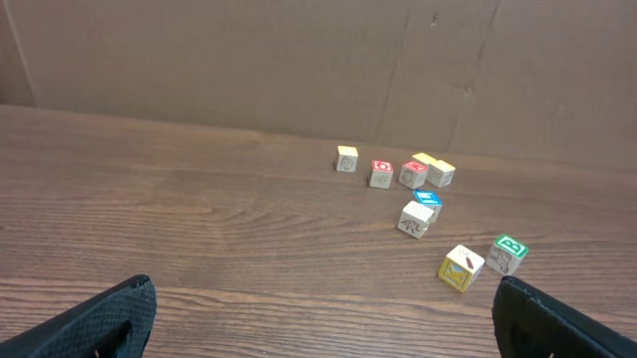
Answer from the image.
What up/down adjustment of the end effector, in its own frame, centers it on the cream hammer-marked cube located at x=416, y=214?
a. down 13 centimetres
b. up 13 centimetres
a. down 13 centimetres
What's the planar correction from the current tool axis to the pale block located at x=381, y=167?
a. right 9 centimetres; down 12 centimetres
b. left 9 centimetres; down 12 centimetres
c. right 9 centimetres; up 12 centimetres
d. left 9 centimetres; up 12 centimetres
a. right 9 centimetres; down 12 centimetres
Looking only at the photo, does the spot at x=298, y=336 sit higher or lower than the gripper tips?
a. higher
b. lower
b. lower
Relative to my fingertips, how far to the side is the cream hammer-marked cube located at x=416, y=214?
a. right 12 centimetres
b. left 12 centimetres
a. right 12 centimetres
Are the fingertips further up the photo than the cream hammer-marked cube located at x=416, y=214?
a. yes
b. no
b. no
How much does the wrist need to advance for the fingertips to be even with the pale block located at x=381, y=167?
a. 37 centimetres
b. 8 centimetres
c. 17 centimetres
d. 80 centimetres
a. 37 centimetres
